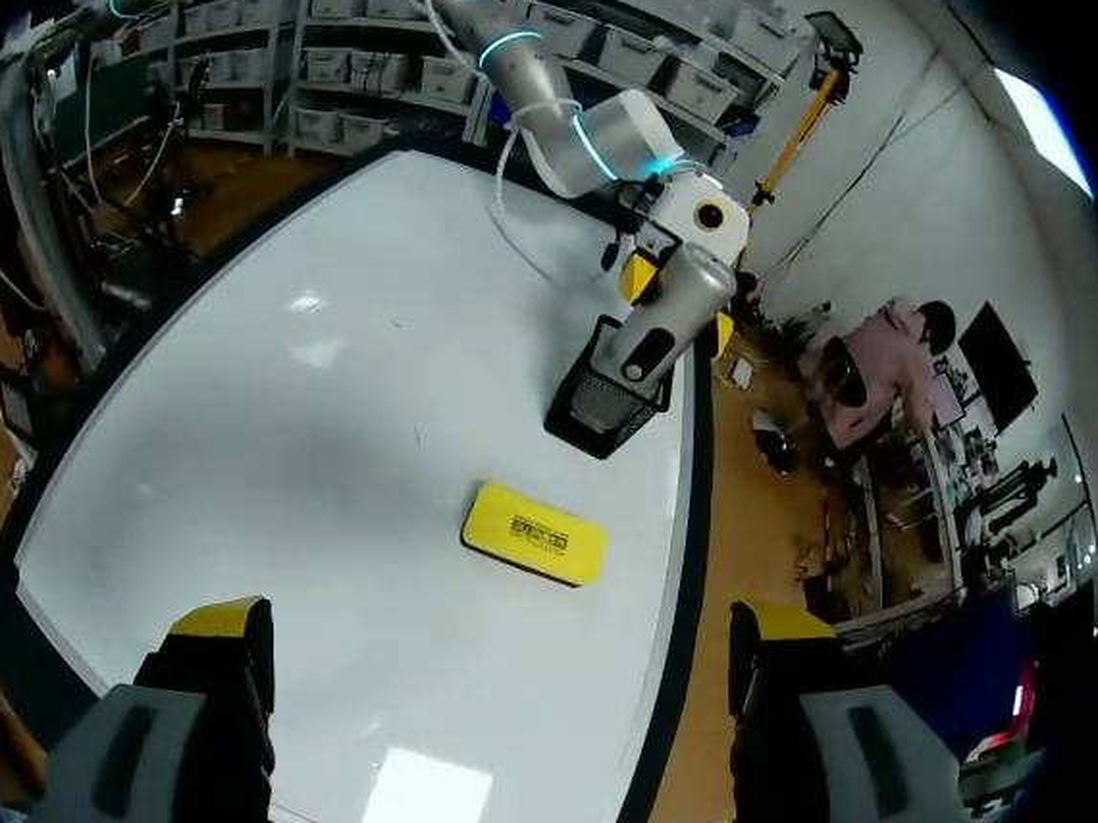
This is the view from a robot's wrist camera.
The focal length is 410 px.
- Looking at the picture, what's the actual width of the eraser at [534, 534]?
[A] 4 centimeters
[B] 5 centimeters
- [B]
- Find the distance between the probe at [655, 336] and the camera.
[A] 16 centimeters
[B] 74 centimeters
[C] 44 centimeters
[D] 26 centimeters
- [D]
